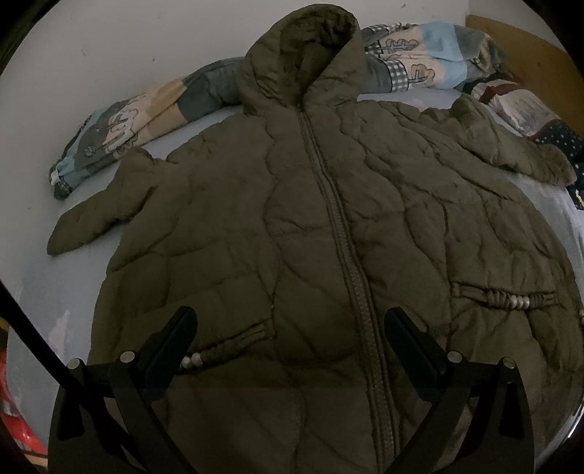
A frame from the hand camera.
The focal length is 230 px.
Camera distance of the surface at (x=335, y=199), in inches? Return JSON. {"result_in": 7.1}
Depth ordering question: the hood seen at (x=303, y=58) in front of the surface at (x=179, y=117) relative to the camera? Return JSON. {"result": true}
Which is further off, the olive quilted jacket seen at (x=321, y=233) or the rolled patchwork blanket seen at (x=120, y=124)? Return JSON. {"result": "rolled patchwork blanket"}
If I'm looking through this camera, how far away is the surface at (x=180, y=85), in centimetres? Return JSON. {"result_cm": 47.7}
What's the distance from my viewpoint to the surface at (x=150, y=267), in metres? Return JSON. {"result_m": 0.173}
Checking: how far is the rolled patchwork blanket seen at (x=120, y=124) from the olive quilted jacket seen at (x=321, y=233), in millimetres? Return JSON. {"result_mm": 752}
